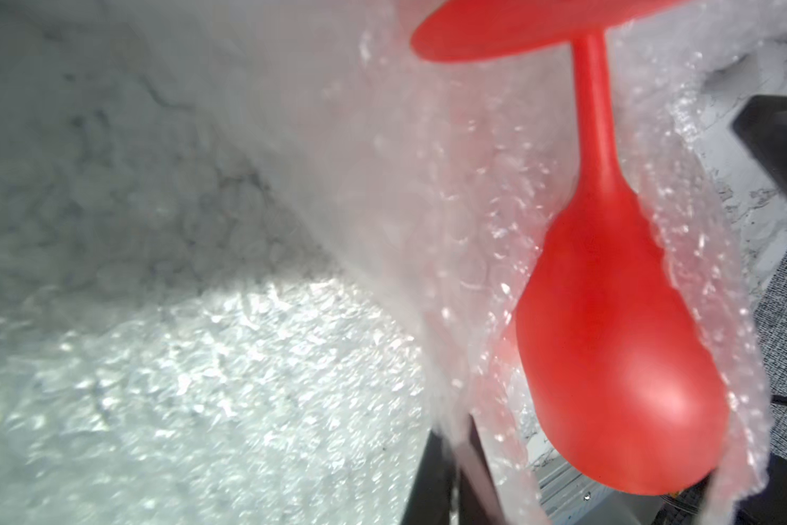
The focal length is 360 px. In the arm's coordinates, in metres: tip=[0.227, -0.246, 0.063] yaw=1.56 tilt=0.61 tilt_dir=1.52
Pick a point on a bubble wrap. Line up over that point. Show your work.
Bubble wrap: pixel (173, 385)
Spot straight below the gripper: (367, 318)
Gap right in the picture: about -0.058 m
Gap up in the picture: about 0.005 m, ignoring height (the point only appears below the landing spot because of the viewpoint)
Picture right, in the arm's axes = (cos(yaw), sin(yaw)) = (cos(1.56), sin(1.56)) = (0.011, 1.000)
Picture up, in the arm's axes = (-sin(yaw), cos(yaw)) = (-1.000, 0.011)
Move = gap right * picture right + gap up * picture up = -0.058 * (0.011, 1.000) + 0.005 * (-1.000, 0.011) = (-0.006, -0.058) m
Goal = tip + move = (0.227, -0.246) + (-0.006, -0.058) = (0.221, -0.304) m
Length of the move = sqrt((-0.006)^2 + (-0.058)^2) = 0.058 m
Lined up already (within 0.02 m)? 0.058 >= 0.02, so no
